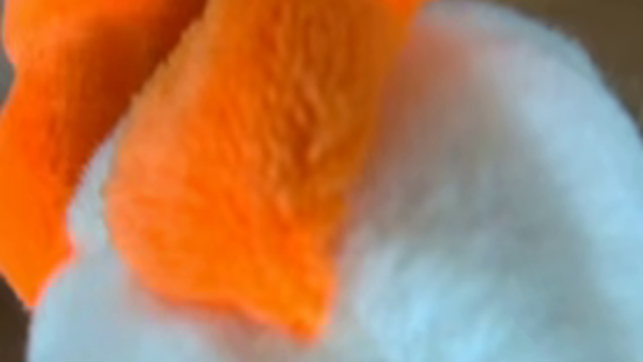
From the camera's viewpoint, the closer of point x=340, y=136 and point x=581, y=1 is point x=340, y=136.
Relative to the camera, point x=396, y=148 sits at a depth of 6 centimetres.
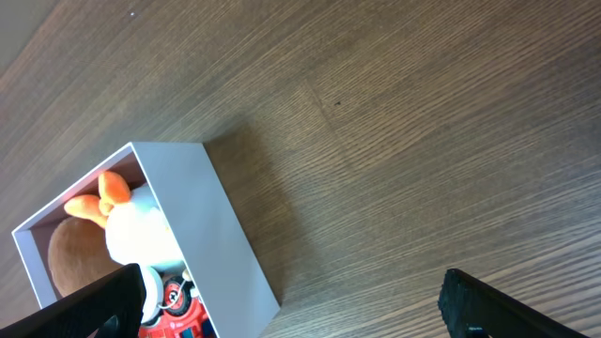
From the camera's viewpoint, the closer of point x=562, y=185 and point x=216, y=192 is point x=562, y=185.
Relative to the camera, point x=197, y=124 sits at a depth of 33 centimetres.
